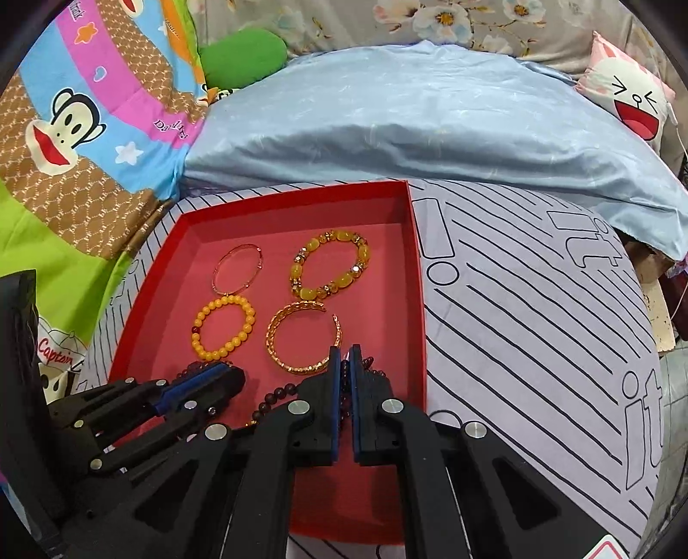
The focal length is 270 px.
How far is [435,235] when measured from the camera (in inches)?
8.82

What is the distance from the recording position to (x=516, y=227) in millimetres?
214

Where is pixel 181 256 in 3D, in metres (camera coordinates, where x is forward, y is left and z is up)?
(0.250, 0.179, 0.037)

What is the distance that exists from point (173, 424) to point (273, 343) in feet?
0.362

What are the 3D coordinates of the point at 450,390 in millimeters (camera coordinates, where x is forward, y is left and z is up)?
(154, -68, -65)

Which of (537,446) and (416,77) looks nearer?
(537,446)

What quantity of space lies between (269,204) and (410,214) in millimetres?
130

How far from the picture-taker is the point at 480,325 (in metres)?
0.173

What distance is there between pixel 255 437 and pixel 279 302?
0.158 meters

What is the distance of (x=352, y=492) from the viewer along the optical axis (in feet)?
0.422

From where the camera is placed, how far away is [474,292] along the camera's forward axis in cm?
18.8

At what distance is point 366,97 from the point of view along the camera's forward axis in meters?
0.375

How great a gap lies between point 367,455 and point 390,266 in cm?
16.5

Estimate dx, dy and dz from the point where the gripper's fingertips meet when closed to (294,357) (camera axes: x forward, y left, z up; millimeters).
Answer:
(57, 38, -13)

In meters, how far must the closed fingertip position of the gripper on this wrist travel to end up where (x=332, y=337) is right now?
0.062

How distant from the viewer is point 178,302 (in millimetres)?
239

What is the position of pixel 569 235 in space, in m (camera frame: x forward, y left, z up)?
(0.198, -0.231, 0.056)

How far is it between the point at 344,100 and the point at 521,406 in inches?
19.09

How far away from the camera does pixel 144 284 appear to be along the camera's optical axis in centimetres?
19.9

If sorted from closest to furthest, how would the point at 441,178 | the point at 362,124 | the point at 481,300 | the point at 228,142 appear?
the point at 481,300 < the point at 362,124 < the point at 441,178 < the point at 228,142

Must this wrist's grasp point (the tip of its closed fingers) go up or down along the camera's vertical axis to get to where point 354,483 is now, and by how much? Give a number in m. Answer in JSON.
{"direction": "down", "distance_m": 0.083}

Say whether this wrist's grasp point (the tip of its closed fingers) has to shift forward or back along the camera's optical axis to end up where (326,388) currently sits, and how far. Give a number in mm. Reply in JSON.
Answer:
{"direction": "back", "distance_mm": 37}

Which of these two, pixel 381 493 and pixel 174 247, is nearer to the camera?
pixel 381 493

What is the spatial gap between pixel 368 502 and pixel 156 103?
2.561 ft

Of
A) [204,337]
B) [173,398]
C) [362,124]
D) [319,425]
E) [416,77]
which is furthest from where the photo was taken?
[416,77]

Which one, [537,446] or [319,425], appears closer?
[319,425]

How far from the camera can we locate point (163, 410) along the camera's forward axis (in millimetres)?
108
